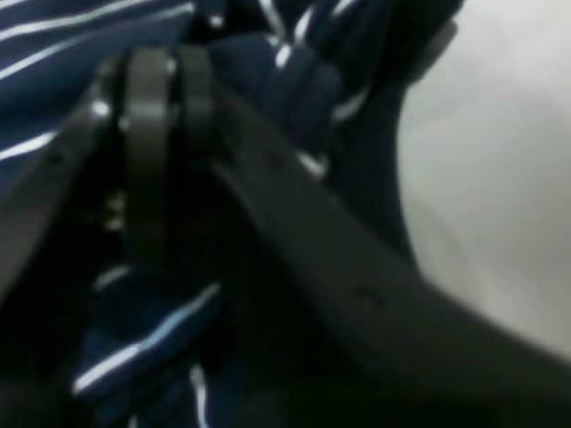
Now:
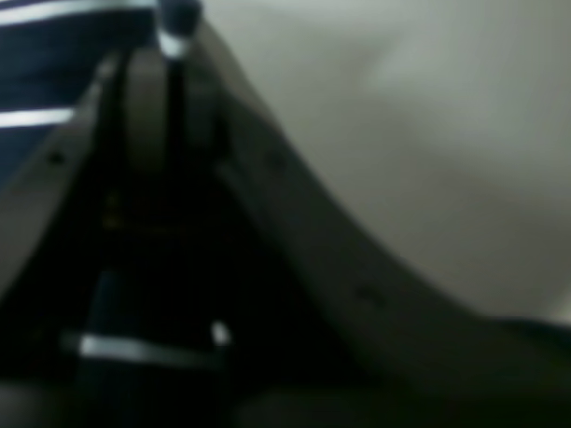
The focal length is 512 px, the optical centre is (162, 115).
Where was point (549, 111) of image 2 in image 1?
out of view
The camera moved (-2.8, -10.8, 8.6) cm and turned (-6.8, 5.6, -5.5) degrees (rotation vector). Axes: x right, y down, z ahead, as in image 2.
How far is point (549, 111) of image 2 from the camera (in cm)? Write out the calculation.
Same point in image 1: out of view, so can't triangulate
Depth ≈ 9.5 cm
